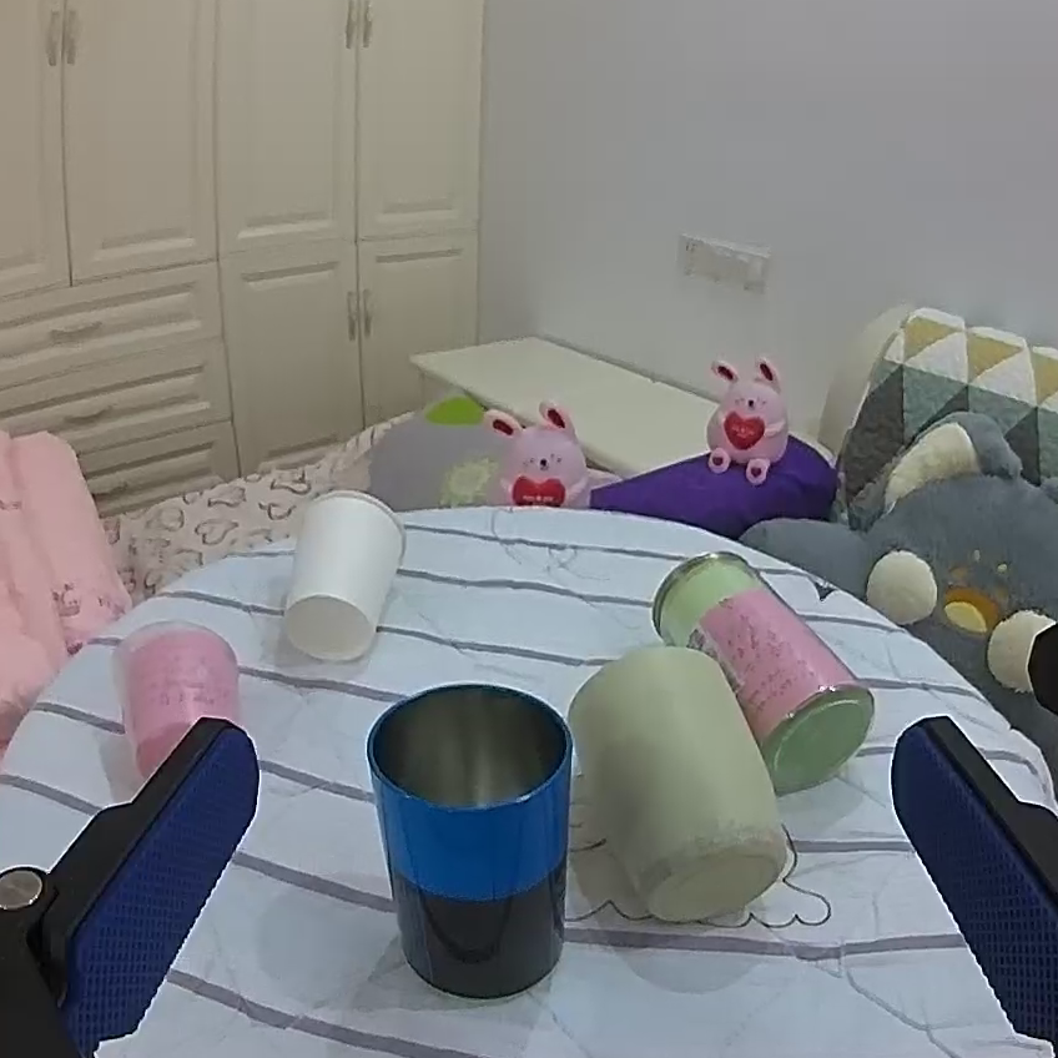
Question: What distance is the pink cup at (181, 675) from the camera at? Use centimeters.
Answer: about 32.7 centimeters

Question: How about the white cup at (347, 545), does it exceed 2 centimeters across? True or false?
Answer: true

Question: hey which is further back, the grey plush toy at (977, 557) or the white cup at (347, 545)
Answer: the grey plush toy

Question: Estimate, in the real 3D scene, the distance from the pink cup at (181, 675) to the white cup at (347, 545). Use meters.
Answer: about 0.140 meters

